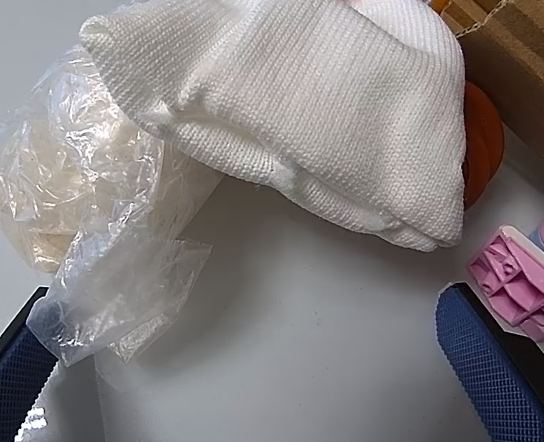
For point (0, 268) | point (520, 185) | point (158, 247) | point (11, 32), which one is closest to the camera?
point (158, 247)

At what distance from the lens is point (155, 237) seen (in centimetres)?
9.7

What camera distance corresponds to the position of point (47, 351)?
0.093m

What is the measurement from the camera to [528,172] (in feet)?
0.470

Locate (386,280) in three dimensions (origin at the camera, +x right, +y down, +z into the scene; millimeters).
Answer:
(32, 17, 123)

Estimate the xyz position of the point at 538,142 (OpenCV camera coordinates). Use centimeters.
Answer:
(7.5, -2.0, 10.9)

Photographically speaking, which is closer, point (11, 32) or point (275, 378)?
point (275, 378)

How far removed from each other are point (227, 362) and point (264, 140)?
59mm

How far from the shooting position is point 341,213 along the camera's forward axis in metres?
0.093

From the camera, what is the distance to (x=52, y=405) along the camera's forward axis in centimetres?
10.2

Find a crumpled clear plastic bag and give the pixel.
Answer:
[76, 195]

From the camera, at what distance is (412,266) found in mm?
126

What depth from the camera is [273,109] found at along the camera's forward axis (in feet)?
0.267

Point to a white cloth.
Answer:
(289, 93)

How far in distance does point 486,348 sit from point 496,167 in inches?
2.15

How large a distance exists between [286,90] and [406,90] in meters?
0.024

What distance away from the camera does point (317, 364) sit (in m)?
0.111

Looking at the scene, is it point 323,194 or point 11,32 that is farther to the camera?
point 11,32
